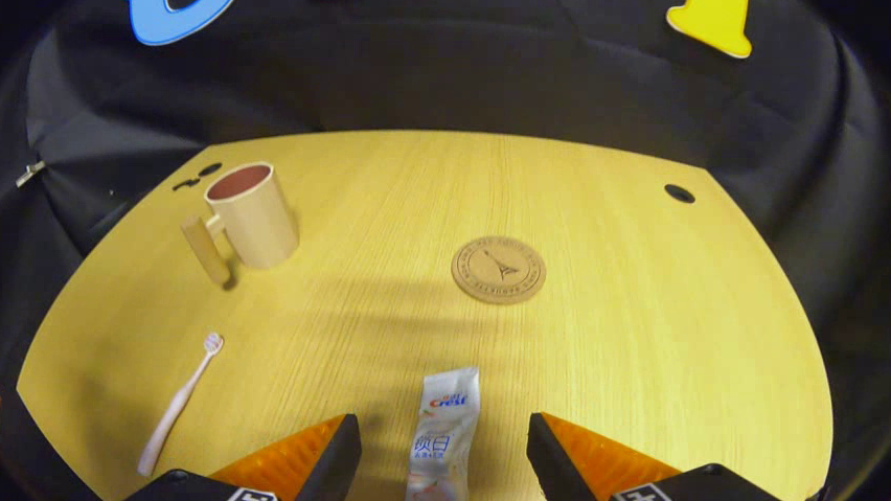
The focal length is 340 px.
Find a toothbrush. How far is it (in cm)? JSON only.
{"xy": [178, 403], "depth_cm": 21.9}
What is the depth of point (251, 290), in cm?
32.3
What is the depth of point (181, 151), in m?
0.573
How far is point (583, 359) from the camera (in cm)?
26.2
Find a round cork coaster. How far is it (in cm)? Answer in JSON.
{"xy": [499, 269], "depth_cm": 34.0}
